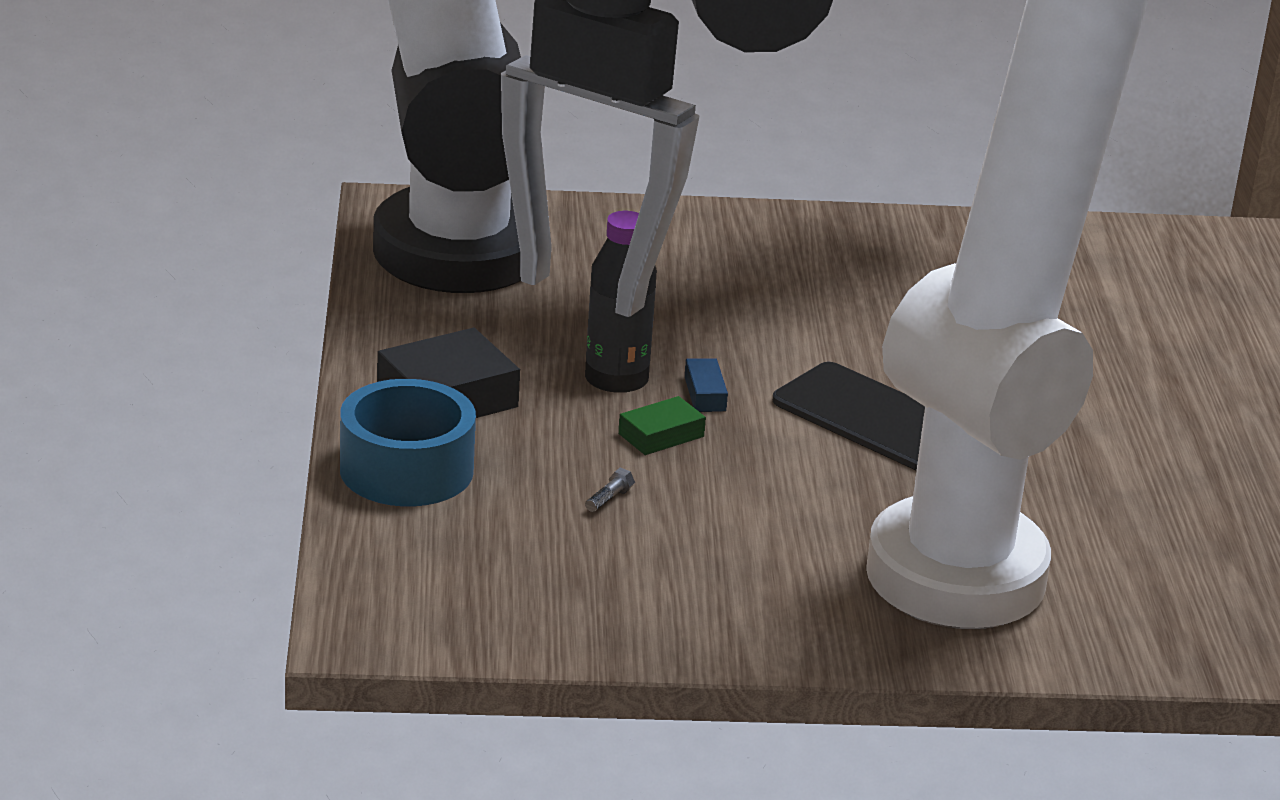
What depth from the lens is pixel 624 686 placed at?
5.996 feet

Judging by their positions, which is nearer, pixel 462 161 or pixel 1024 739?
pixel 462 161

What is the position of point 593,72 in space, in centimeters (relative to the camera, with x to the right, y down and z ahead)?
(-2.5, -17.6, 151.6)

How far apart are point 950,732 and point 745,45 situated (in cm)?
139.2

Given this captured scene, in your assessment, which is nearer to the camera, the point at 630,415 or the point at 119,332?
the point at 630,415

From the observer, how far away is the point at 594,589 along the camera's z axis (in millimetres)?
1916

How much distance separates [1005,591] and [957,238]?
576 millimetres

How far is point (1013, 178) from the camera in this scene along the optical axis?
1780 mm

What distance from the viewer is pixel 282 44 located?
4816mm

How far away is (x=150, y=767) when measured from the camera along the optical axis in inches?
122.91

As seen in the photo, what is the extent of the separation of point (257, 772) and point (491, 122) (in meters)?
1.16

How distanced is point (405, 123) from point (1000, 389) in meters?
0.60

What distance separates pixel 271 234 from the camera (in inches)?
166.12

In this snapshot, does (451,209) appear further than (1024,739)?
No

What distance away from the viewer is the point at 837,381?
85.14 inches

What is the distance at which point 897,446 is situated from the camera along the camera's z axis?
6.843 feet

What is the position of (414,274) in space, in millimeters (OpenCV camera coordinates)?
(-181, -100, 2258)
